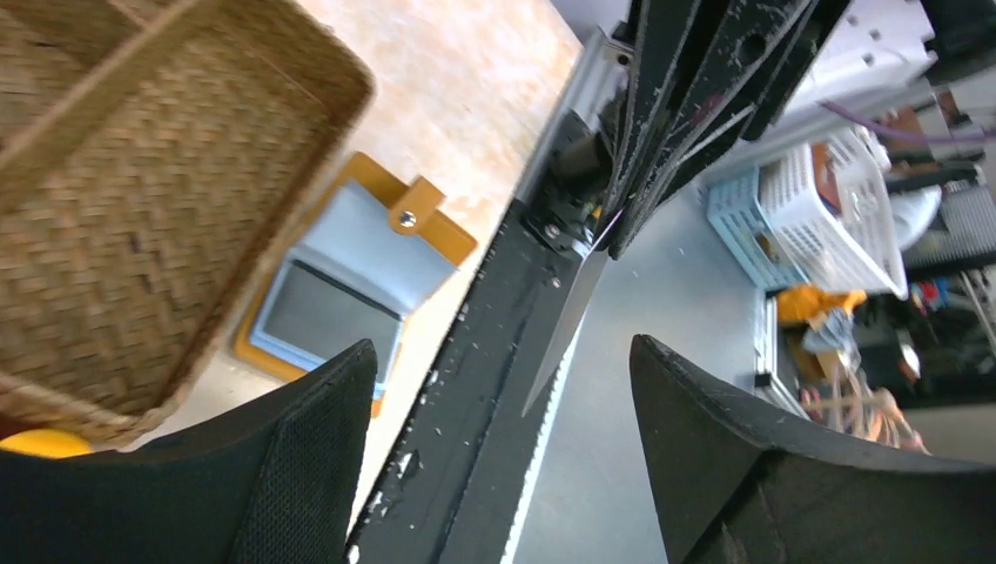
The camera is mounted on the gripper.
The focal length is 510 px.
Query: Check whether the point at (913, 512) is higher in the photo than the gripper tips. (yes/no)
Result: No.
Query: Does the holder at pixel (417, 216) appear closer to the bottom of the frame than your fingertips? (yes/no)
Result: No.
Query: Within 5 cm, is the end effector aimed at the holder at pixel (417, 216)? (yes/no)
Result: No.
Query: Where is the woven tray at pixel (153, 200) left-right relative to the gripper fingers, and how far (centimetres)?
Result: 19.7 left
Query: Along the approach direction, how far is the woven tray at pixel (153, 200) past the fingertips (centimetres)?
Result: 13.3
